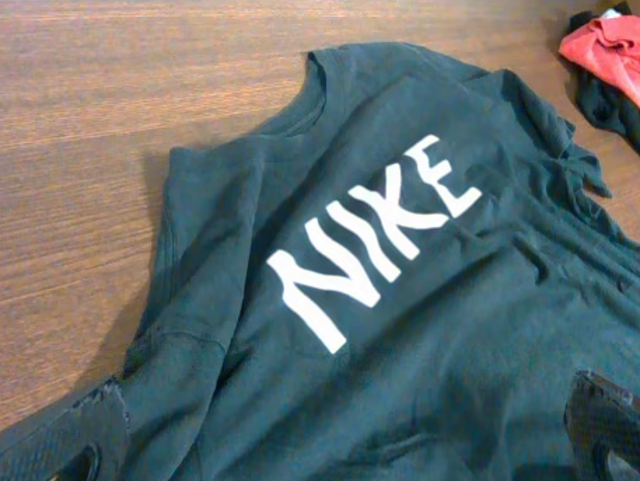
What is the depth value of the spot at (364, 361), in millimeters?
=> 311 mm
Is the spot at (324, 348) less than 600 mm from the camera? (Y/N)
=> Y
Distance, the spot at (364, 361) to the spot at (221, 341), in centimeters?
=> 10.0 cm
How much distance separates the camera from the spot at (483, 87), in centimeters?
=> 50.2 cm
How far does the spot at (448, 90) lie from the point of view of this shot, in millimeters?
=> 474 mm
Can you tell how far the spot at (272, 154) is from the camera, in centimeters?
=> 36.8 cm
